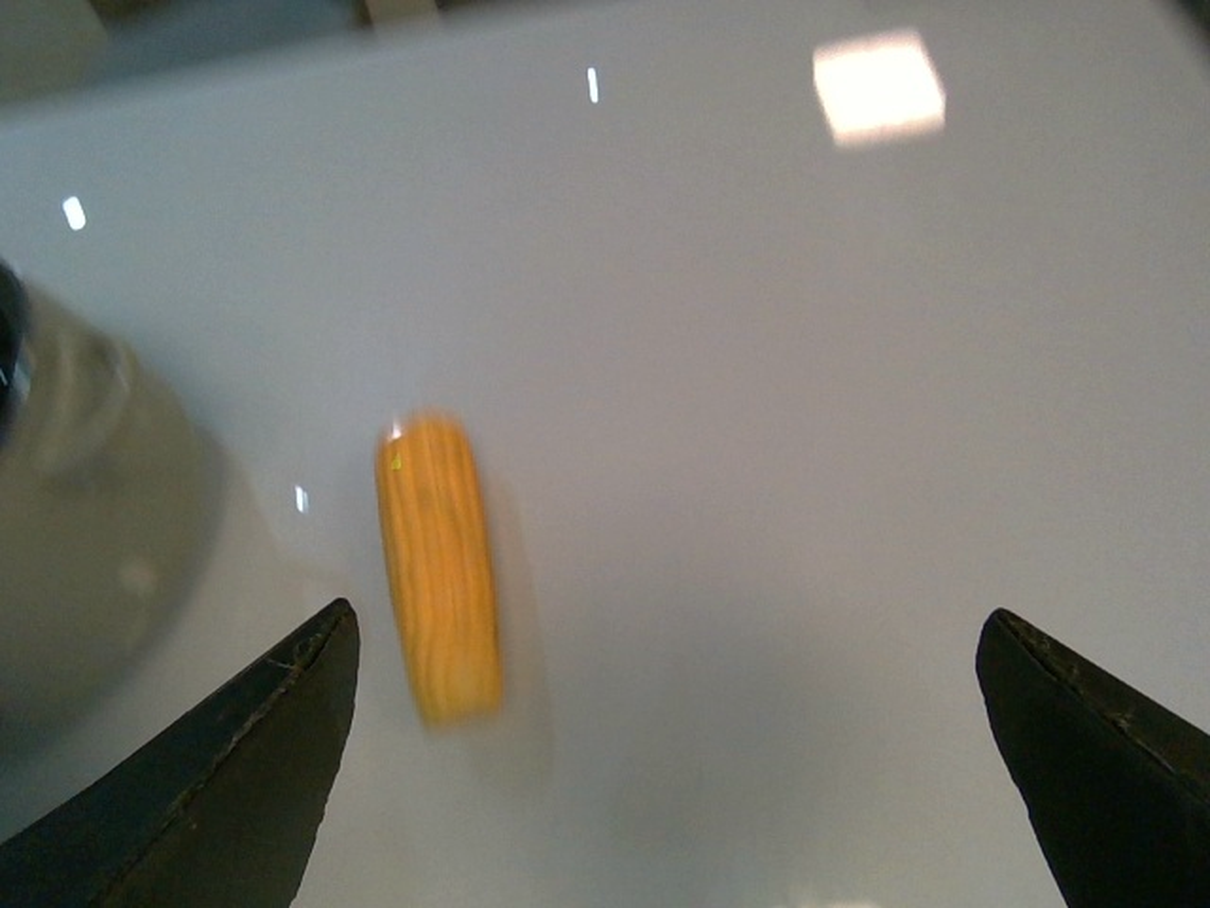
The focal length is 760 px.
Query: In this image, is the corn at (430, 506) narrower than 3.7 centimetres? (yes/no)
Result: No.
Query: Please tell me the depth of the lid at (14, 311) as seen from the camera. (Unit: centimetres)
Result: 33.3 centimetres.
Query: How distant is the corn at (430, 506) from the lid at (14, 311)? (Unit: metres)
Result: 0.203 metres.
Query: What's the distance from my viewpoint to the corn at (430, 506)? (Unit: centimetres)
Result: 36.3 centimetres.
